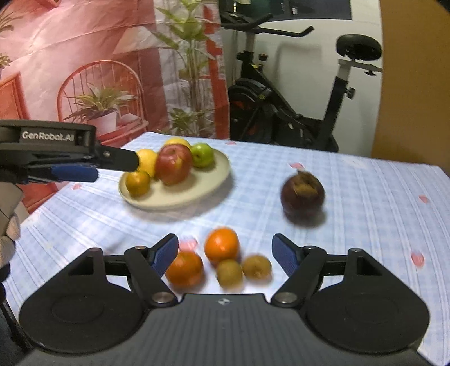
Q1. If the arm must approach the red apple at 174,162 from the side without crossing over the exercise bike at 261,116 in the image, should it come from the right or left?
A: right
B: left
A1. B

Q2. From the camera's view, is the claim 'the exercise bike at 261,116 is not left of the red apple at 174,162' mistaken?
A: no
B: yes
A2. A

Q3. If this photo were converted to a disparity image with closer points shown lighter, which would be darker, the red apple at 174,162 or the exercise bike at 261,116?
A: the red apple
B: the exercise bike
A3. B

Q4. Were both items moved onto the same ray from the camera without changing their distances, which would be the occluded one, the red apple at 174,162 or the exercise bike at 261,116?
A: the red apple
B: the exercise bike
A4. B

